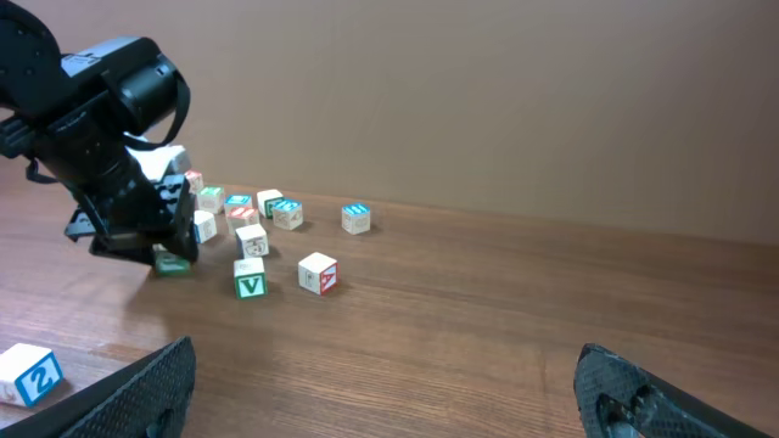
(1) I need the distance from the fingertips to the blue-printed cube near [31, 372]. I need it in mm. A rough figure will do. Reply in plain English.
Solution: 316 mm in a straight line.
